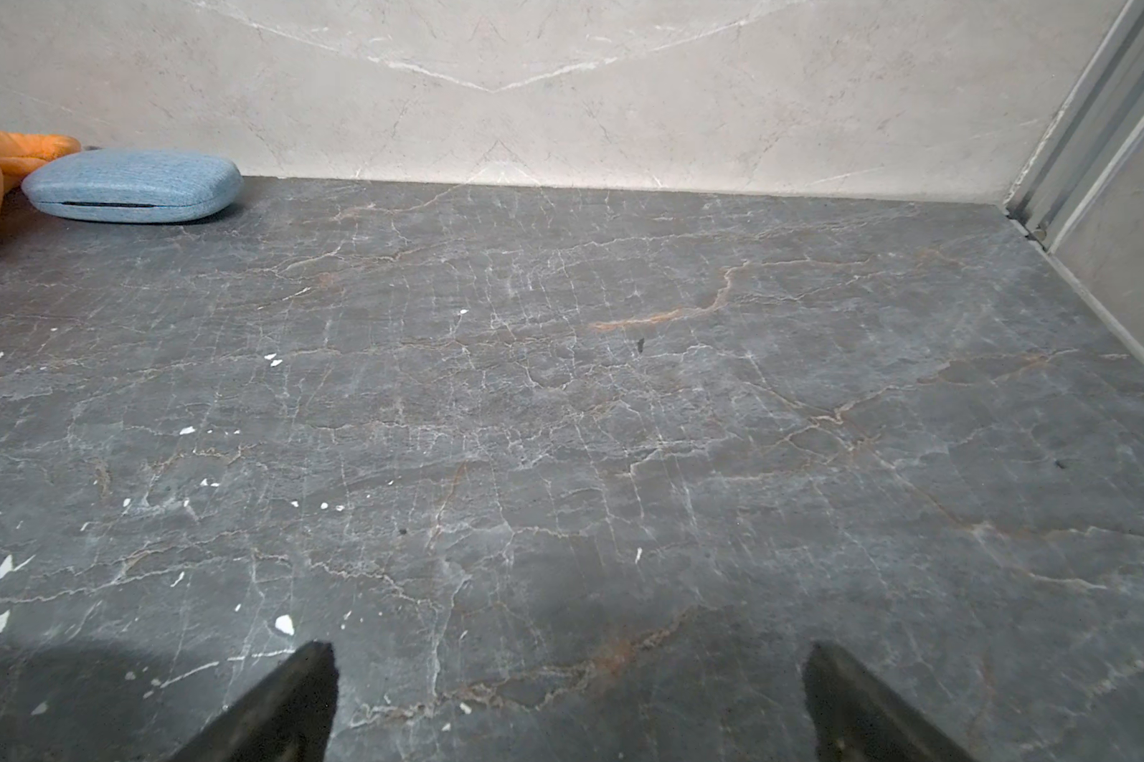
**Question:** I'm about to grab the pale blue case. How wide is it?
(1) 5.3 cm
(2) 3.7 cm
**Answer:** (1)

